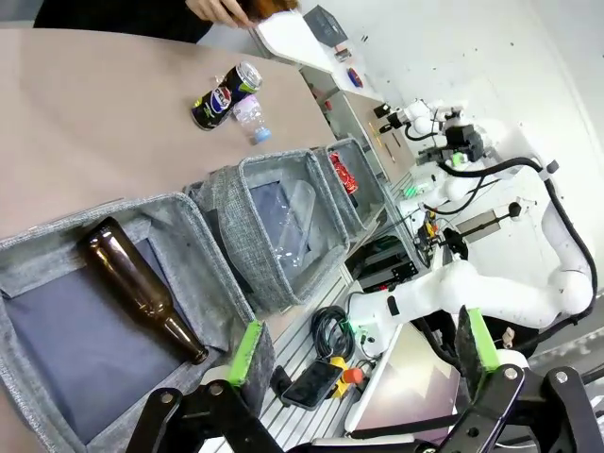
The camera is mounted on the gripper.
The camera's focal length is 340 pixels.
More than 200 mm between the camera and pixel x=121, y=285? Answer yes or no. Yes.
What's the depth of pixel x=447, y=276 in this frame? Use mm. Tell me briefly. That's 832 mm.
Between pixel x=477, y=256 and pixel x=22, y=223, which is at greater depth? Tell me briefly. I think pixel x=477, y=256.
Q: distance between pixel x=121, y=285 and pixel x=447, y=276? Use mm. Tell me briefly. Close to 769 mm.
What distance separates pixel x=271, y=117 from the camera? Use mm. Tell me briefly. That's 802 mm.
